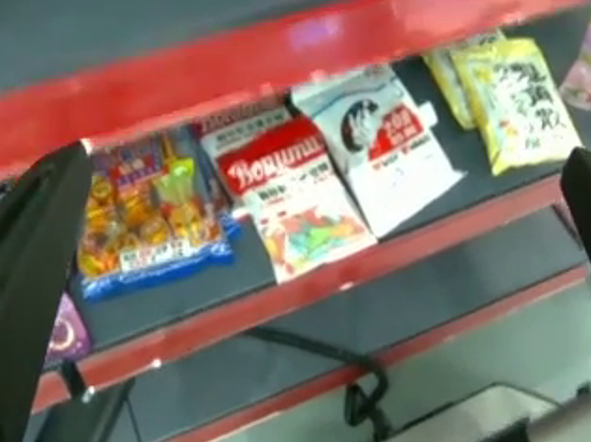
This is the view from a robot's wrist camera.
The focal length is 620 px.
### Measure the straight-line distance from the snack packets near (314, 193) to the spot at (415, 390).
576 millimetres.

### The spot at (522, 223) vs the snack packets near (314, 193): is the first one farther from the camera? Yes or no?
Yes.

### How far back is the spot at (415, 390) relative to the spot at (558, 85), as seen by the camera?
297 millimetres.

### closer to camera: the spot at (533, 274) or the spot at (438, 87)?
The spot at (438, 87).

